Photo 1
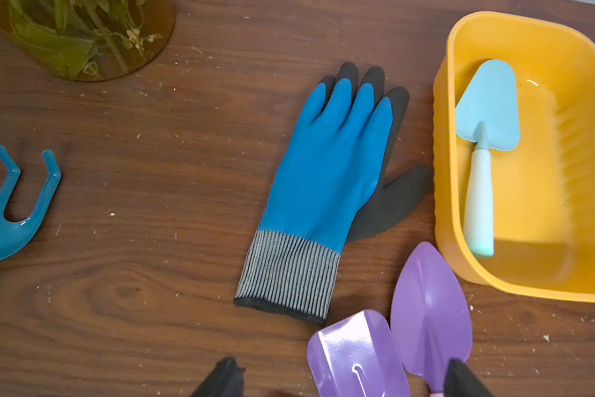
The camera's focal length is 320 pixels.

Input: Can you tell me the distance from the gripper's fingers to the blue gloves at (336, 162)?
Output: about 21.1 cm
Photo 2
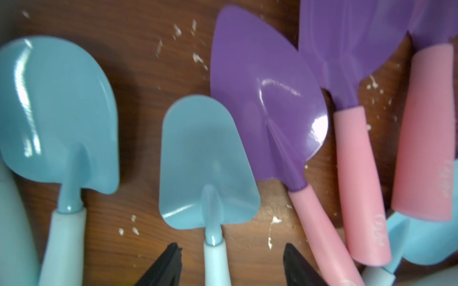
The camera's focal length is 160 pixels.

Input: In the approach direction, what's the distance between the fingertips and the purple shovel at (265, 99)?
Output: about 4.7 cm
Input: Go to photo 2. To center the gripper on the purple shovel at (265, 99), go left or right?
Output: right
